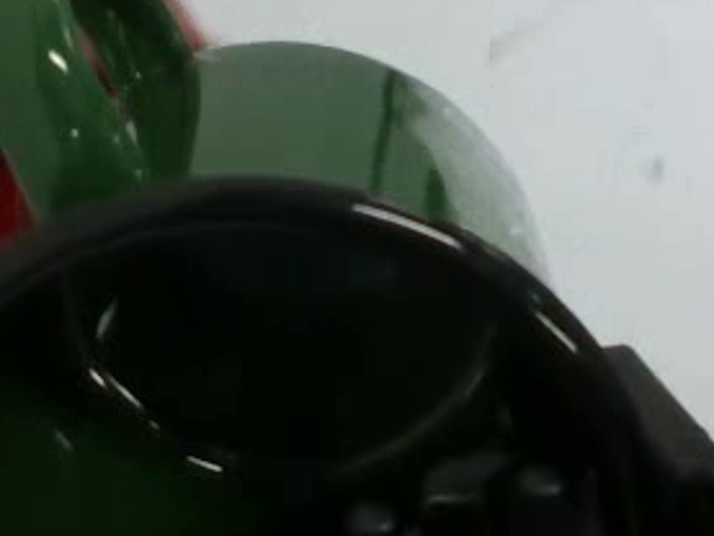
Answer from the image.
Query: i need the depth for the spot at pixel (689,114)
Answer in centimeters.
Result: 53.2
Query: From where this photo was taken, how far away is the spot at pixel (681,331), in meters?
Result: 0.496
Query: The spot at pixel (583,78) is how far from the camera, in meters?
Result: 0.536
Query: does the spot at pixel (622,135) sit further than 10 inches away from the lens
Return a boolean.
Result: true
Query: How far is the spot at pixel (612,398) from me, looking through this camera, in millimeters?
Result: 162
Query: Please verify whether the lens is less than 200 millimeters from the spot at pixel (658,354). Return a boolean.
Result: false
